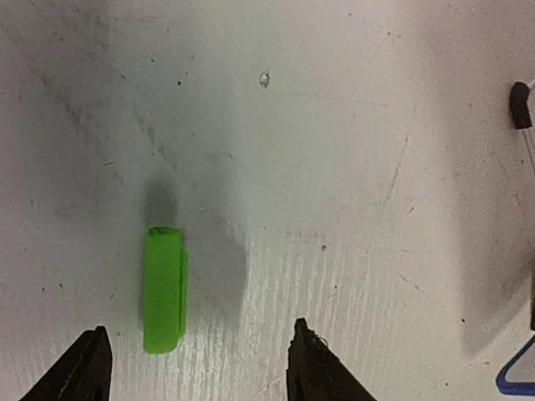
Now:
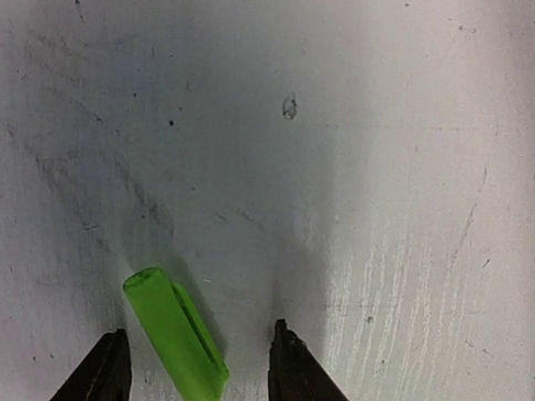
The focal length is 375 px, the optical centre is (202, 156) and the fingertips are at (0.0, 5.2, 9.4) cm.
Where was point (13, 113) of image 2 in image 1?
[49, 67]
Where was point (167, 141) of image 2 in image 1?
[175, 97]
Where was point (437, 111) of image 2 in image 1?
[370, 91]
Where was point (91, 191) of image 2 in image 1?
[112, 133]
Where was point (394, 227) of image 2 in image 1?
[340, 174]
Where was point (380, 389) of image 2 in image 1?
[335, 313]
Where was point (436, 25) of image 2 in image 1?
[371, 30]
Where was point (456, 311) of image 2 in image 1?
[390, 247]
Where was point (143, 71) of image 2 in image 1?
[159, 44]
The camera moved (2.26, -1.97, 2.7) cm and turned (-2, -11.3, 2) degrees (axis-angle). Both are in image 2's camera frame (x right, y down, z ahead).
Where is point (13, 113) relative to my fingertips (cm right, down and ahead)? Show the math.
Match in image 1: (49, 67)
Lens distortion: noticeable, but triangulation still works here
Corrected for the turn = (49, 67) rotated by (2, 11.3, -2) degrees = (126, 63)
Parallax in x = 126 - 13 = 113 px
Pixels from centre = 126 - 202 = -76 px
Depth = (focal length * move right - pixels from centre * move ahead) / parallax = (375 * 2.26 - (-76) * 2.7) / 113 = (847.5 - (-205.2)) / 113 = 1052.7 / 113 = 9.3 cm
Right of the camera ~ -5.2 cm
Down from the camera ~ -1.2 cm
Offset = (right, down, depth) - fingertips = (-5.2, -1.2, 9.3) - (0.0, 5.2, 9.4) = (-5.2, -6.4, -0.1) cm
Between the fingers? no
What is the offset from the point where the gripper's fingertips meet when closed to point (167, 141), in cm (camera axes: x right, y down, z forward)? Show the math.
Match in image 1: (175, 97)
Lens distortion: small
Corrected for the turn = (175, 97) rotated by (2, 11.3, -2) degrees = (247, 83)
Parallax in x = 247 - 167 = 80 px
Pixels from centre = 247 - 202 = 45 px
Depth = (focal length * move right - pixels from centre * move ahead) / parallax = (375 * 2.26 - 45 * 2.7) / 80 = (847.5 - 121.5) / 80 = 726 / 80 = 9.1 cm
Right of the camera = (x - centre x) * depth / focal length = (167 - 202) * 9.1 / 375 = -0.8 cm
Down from the camera = (y - centre y) * depth / focal length = (141 - 156) * 9.1 / 375 = -0.4 cm
Offset = (right, down, depth) - fingertips = (-0.8, -0.4, 9.1) - (0.0, 5.2, 9.4) = (-0.8, -5.6, -0.3) cm
Between the fingers? no
